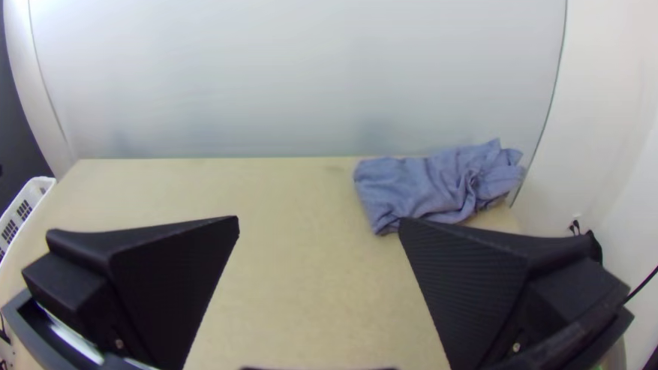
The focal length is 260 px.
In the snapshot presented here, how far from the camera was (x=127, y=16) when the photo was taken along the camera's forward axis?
40.4 centimetres

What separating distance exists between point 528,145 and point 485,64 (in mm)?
313

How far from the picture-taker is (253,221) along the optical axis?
397 millimetres

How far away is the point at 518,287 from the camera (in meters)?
0.044

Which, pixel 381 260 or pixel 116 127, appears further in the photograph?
pixel 116 127

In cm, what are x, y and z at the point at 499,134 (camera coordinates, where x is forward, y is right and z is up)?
(58.2, 46.6, 12.4)

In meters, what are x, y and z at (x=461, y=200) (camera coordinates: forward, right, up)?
(0.348, 0.197, -0.027)

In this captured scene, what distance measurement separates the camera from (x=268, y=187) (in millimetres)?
457

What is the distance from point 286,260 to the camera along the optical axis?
1.121ft

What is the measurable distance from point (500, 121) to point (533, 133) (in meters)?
0.148

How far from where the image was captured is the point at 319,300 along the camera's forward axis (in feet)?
0.969

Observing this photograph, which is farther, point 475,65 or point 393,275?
point 475,65

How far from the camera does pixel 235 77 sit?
1.749 feet

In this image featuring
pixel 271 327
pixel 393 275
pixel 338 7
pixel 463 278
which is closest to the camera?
pixel 463 278

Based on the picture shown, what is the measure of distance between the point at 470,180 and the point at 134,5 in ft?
2.755

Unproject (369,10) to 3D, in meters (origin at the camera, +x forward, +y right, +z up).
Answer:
(0.423, 0.084, 0.342)

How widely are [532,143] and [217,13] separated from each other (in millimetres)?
907

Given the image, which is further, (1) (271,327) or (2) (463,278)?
(1) (271,327)

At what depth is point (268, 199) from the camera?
1.424 feet

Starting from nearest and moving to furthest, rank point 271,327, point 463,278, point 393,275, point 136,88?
point 463,278 < point 271,327 < point 393,275 < point 136,88

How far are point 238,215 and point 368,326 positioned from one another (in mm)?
266

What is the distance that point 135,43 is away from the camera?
1.507 feet

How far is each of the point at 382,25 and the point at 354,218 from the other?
0.381 m
